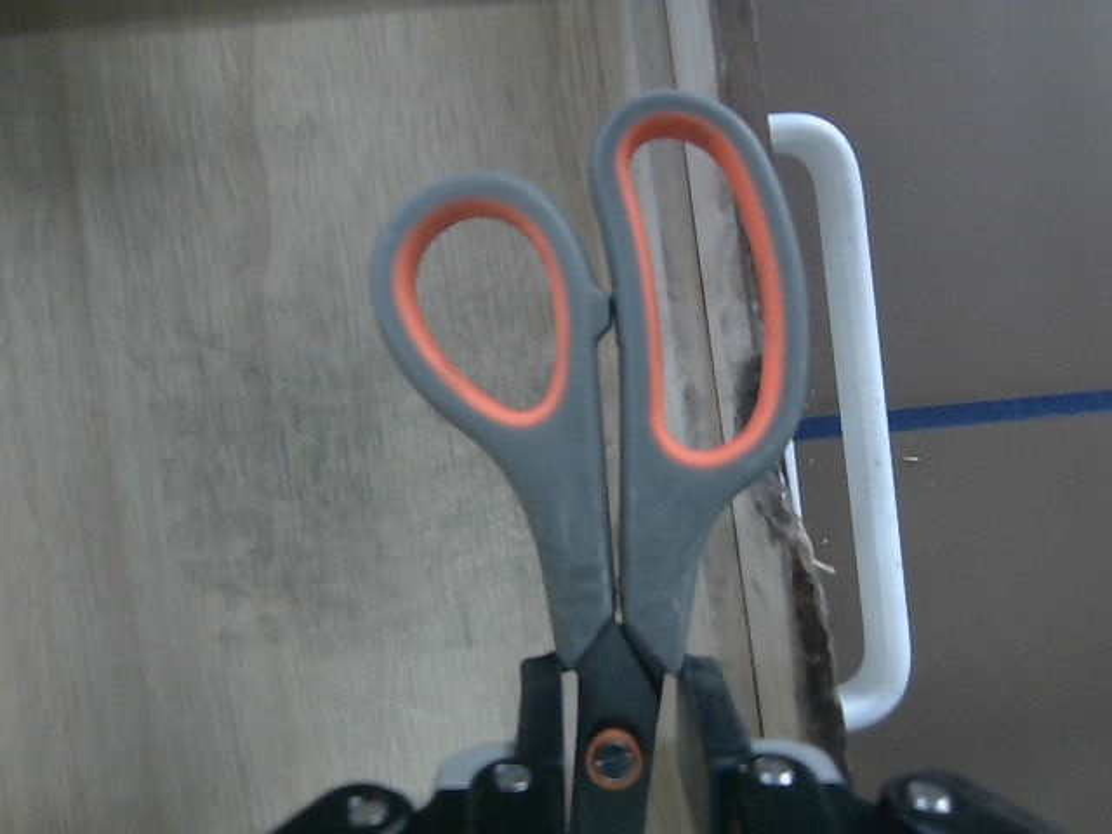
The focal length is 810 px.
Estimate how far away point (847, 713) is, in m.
0.223
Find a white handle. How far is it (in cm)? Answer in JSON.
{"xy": [805, 138], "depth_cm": 21.1}
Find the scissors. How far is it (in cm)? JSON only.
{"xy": [546, 447], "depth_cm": 14.2}
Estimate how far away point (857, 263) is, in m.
0.214
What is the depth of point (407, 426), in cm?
23.8
